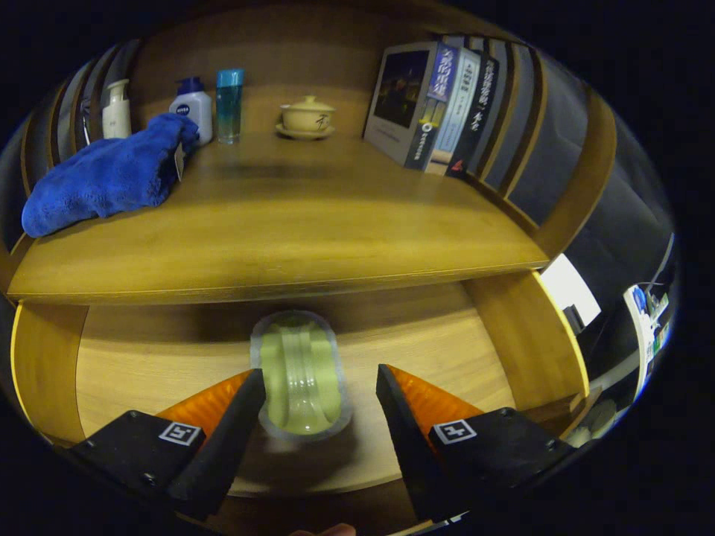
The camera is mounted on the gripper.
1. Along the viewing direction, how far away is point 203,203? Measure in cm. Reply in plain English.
The distance from the camera to point 203,203 is 13.9 cm.
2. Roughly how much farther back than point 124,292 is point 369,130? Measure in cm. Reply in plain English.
Point 369,130 sits deeper in the scene than point 124,292, by 26.0 cm.
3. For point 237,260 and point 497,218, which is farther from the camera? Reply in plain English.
Of point 237,260 and point 497,218, the more remote from the camera is point 497,218.
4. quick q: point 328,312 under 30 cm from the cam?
yes
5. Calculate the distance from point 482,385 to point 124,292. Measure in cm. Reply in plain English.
Straight-line distance, point 482,385 to point 124,292: 31.5 cm.
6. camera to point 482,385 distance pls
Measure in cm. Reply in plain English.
The distance between the camera and point 482,385 comes out to 20.1 cm.
